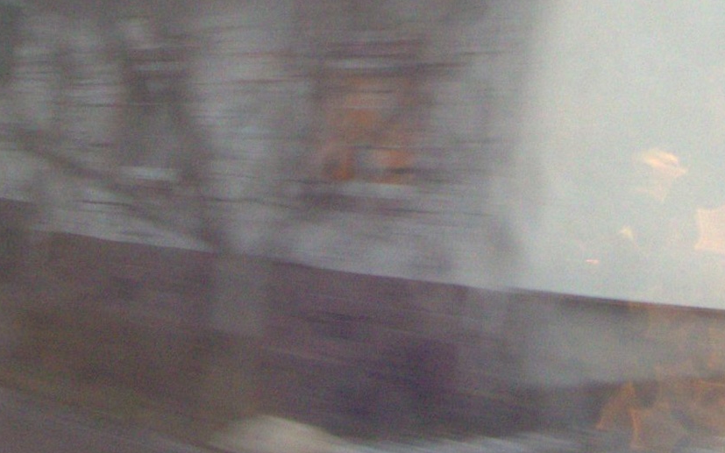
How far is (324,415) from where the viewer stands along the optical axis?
22.1 ft

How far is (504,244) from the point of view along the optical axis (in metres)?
8.87

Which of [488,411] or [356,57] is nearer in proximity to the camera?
[356,57]

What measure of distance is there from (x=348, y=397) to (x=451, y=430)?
1.07m

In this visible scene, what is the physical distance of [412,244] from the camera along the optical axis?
9415 millimetres

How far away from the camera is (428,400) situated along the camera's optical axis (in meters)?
7.25

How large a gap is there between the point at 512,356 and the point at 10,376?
469 cm

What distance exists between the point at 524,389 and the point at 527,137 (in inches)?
98.4

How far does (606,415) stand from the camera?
903 centimetres

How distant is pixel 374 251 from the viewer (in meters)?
9.70

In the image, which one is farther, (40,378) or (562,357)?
(562,357)

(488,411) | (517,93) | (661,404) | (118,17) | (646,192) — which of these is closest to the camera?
(118,17)

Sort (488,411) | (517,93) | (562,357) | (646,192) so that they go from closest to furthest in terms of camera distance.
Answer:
1. (488,411)
2. (517,93)
3. (562,357)
4. (646,192)

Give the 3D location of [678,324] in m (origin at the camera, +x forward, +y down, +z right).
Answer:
(12.13, 1.35, 4.50)

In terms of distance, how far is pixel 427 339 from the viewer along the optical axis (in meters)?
9.25

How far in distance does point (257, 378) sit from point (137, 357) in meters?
1.01

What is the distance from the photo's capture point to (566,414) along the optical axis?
9.03 metres

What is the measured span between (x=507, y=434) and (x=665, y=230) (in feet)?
17.7

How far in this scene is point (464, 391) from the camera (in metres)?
8.66

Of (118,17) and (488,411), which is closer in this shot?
(118,17)

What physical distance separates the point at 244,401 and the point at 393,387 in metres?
1.79

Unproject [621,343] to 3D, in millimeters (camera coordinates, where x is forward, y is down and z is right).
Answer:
(10685, 1407, 3261)

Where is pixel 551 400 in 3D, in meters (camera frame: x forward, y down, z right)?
(9.01, 1.78, 2.01)
